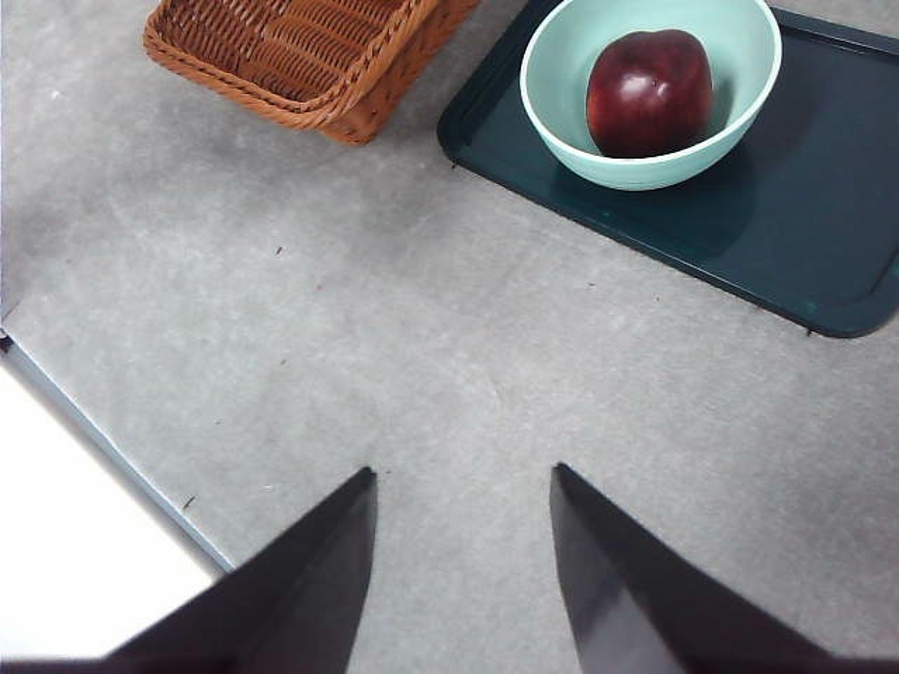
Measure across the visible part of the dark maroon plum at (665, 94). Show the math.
Physical span ≈ 5.8 cm
Edges: (587, 94), (711, 94)
Apparent span = 711 - 587 = 124 px
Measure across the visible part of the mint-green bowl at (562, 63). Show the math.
Physical span ≈ 11.0 cm
Edges: (521, 95), (769, 95)
Apparent span = 769 - 521 = 248 px
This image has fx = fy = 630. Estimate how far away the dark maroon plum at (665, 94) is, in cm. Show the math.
Depth = focal length · physical span / apparent span = 630 · 5.8 / 124 = 29.5 cm
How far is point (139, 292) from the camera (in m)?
0.419
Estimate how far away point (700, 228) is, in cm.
32.4
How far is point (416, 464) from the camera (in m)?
0.321
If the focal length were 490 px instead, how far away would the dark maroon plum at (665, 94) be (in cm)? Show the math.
Depth = focal length · physical span / apparent span = 490 · 5.8 / 124 = 22.9 cm
